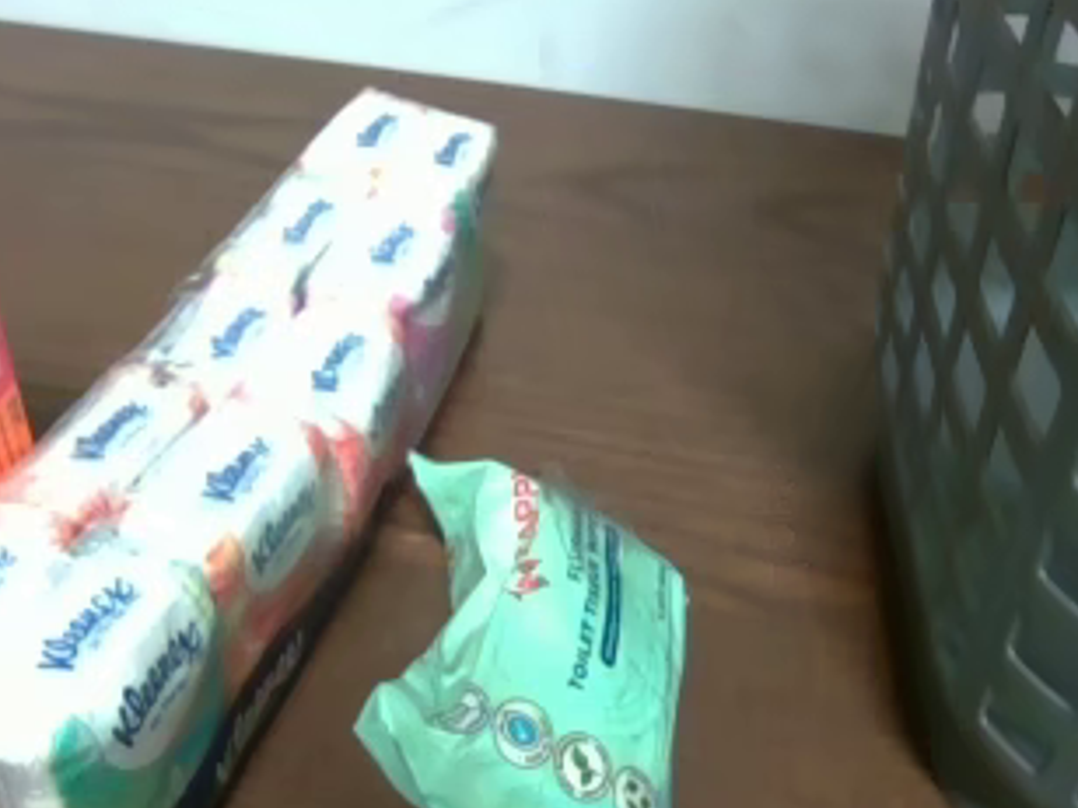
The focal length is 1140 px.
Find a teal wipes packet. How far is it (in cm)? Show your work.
Position in the image: (519, 729)
Edges: (370, 704), (670, 732)
Apparent size = √((670 − 370)² + (732 − 704)²) = 301 px
True size ≈ 6.4 cm
Distance = focal length × true size ÷ apparent size = 1140 × 6.4 ÷ 301 = 24.2 cm
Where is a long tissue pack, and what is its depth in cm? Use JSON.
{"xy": [54, 680], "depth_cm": 20.0}
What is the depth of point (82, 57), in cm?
56.0
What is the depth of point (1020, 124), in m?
0.226
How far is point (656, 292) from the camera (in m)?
0.450
